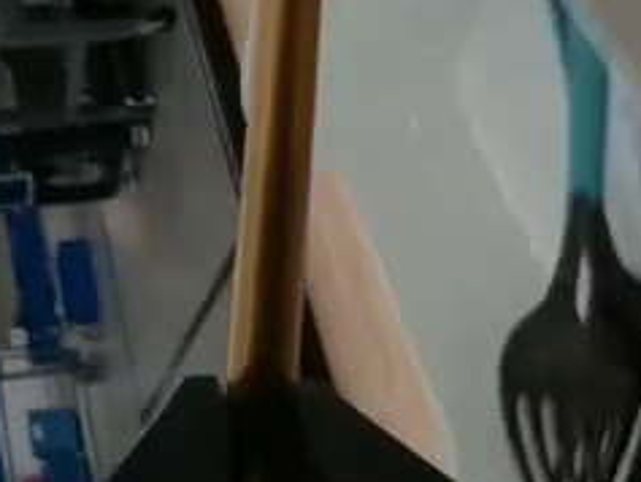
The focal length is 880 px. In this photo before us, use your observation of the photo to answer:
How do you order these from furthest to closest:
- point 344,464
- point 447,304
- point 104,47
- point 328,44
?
point 104,47
point 328,44
point 447,304
point 344,464

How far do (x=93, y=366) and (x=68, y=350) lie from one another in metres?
0.160

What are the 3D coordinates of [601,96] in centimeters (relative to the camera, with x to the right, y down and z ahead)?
(7.2, -3.7, 24.1)

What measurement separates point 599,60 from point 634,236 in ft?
0.168

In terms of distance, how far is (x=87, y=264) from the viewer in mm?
4571

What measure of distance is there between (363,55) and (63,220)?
4.434 meters

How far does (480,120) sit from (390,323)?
118 millimetres

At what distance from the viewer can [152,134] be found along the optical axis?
12.858ft

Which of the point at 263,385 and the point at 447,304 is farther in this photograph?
the point at 447,304

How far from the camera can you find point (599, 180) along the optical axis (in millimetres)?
237

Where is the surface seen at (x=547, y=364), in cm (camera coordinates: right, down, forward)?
(5.5, 3.1, 22.5)

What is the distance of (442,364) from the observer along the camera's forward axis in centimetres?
26.8

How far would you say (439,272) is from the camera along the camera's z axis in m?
0.289

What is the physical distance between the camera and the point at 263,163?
92mm

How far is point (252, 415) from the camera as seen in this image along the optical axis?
0.096 meters

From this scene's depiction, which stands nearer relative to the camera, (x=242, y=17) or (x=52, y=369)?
(x=242, y=17)

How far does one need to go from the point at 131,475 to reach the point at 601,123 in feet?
0.633

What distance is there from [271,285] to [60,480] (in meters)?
4.519

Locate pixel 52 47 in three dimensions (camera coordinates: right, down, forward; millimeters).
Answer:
(-1127, -817, 3601)

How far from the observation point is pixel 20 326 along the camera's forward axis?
435.8 centimetres

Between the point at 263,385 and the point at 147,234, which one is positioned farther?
the point at 147,234

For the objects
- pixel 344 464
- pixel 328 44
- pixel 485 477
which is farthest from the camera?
pixel 328 44

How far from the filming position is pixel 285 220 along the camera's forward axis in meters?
0.093
